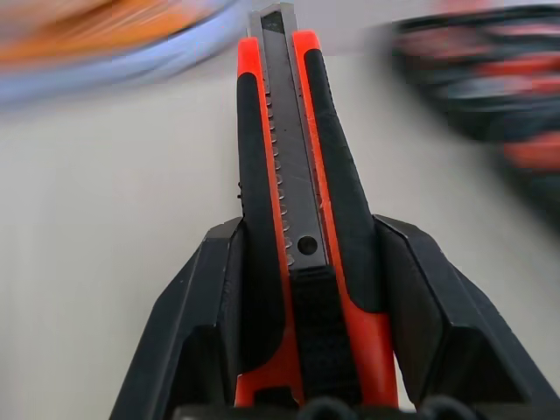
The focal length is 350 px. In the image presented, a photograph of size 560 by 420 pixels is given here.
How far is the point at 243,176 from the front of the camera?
0.337 feet

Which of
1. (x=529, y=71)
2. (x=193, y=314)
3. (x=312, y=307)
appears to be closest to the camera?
(x=193, y=314)

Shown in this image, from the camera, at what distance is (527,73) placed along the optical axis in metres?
0.229

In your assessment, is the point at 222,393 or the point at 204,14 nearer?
the point at 222,393

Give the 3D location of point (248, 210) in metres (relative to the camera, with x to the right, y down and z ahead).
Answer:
(-0.008, 0.000, 0.095)

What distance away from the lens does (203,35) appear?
0.247m

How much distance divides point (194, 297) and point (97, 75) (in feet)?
0.736

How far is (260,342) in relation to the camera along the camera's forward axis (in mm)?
79

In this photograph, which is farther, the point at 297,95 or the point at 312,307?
the point at 297,95

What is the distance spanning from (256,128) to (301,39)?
48 mm

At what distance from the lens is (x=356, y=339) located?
77mm

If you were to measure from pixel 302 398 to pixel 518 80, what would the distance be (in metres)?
0.253

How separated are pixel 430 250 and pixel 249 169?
56mm

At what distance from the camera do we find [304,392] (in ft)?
0.241

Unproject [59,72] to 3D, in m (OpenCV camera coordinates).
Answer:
(-0.147, -0.094, 0.229)

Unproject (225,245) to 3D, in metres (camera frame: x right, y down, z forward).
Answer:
(-0.012, 0.007, 0.077)

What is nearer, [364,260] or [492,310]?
[492,310]

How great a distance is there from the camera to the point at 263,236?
0.090 m

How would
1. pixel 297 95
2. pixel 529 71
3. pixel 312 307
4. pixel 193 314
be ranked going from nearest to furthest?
pixel 193 314 → pixel 312 307 → pixel 297 95 → pixel 529 71

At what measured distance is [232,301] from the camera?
0.068 meters

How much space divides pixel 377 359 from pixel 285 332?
0.021 m

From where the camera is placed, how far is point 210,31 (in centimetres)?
24.6
